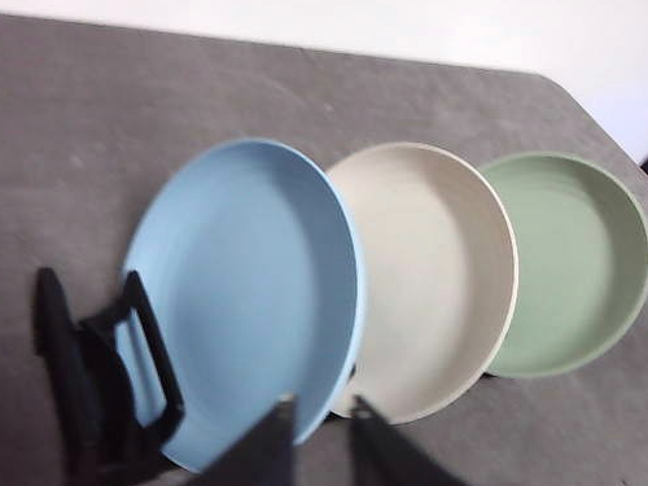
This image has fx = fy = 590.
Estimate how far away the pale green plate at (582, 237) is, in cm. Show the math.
Actual span: about 18.7 cm
Opposite edges: (564, 154), (572, 368)
Span in the image = sqrt((572 - 564)^2 + (368 - 154)^2) = 214 px
Depth = focal length * actual span / span in the image = 590 * 18.7 / 214 = 51.6 cm
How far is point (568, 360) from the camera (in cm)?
46.9
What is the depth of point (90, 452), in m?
0.312
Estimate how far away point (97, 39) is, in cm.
64.4
